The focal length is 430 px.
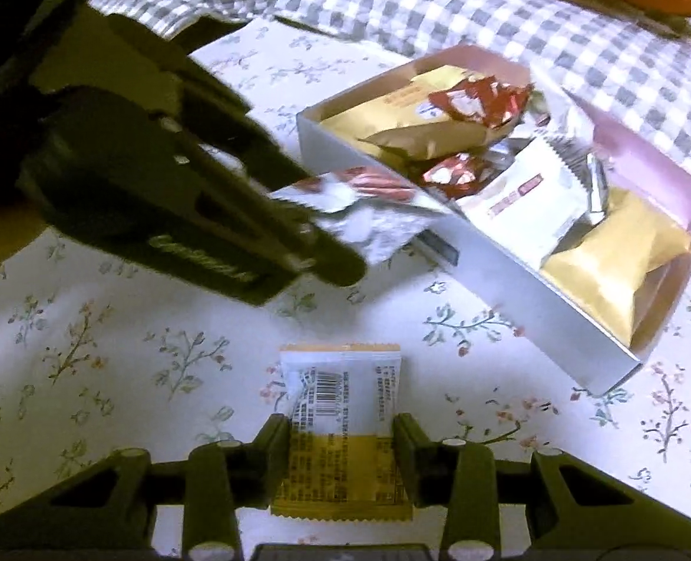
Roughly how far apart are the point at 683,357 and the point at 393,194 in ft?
0.710

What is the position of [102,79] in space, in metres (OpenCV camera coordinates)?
(-0.069, -0.060, 0.103)

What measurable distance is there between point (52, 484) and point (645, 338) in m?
0.330

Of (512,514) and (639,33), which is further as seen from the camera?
(639,33)

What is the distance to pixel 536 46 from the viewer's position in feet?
1.084

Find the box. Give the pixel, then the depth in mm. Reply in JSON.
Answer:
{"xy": [521, 306], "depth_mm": 218}

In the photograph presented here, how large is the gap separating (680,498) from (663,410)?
0.054 metres

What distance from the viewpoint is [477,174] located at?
25.4 cm

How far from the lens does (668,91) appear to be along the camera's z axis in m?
0.282

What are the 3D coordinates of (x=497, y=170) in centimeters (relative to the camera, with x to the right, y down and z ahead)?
(9.5, -7.1, 25.8)

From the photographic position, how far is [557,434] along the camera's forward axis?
19.6cm

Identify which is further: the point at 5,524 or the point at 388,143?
the point at 388,143

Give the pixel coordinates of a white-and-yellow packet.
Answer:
(339, 395)

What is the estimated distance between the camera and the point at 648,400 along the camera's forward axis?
0.667 ft

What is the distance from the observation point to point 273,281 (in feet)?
0.432

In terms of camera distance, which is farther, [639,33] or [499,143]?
[639,33]

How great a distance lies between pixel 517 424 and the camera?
20.1 centimetres

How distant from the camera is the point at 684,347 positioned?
222 millimetres

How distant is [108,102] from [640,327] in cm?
27.7
